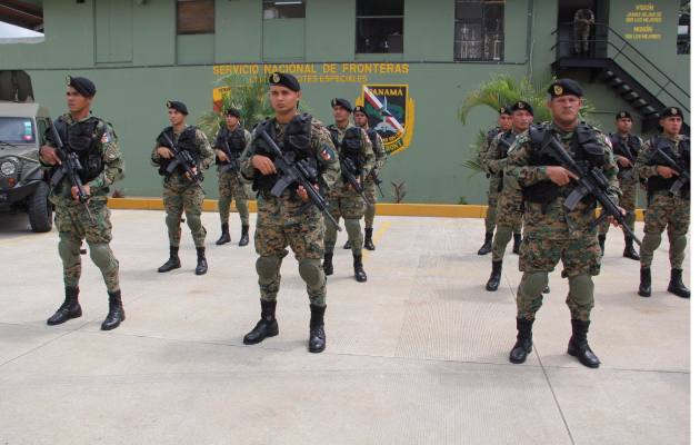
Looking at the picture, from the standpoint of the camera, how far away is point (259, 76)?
13281 mm

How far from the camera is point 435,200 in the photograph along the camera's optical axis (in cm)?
1380

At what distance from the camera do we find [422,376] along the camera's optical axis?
3.57 metres

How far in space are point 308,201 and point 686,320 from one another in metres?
3.41

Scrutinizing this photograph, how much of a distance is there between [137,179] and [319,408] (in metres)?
13.2

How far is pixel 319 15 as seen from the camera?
1373cm

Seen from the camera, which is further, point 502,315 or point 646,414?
point 502,315

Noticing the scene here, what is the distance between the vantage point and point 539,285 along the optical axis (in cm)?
376

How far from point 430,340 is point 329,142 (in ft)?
5.45

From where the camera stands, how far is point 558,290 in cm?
575

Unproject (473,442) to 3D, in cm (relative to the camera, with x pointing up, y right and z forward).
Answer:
(-108, 61, 278)

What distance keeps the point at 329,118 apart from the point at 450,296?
30.6 ft

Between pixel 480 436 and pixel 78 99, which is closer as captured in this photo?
pixel 480 436

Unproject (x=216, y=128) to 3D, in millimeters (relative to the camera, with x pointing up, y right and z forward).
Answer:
(2028, -2893, 12156)

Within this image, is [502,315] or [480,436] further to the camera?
[502,315]

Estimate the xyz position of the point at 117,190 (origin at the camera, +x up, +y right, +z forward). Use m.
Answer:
(0.82, -6.04, 14.60)

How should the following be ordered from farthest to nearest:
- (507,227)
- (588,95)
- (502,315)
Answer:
1. (588,95)
2. (507,227)
3. (502,315)

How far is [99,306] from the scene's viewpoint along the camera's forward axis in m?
5.10

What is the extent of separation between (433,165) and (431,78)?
2.08 meters

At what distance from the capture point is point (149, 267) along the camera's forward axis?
6793 mm

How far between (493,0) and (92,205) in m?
11.7

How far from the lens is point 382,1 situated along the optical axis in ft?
45.8

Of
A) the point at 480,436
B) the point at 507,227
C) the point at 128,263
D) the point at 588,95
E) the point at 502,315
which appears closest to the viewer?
the point at 480,436
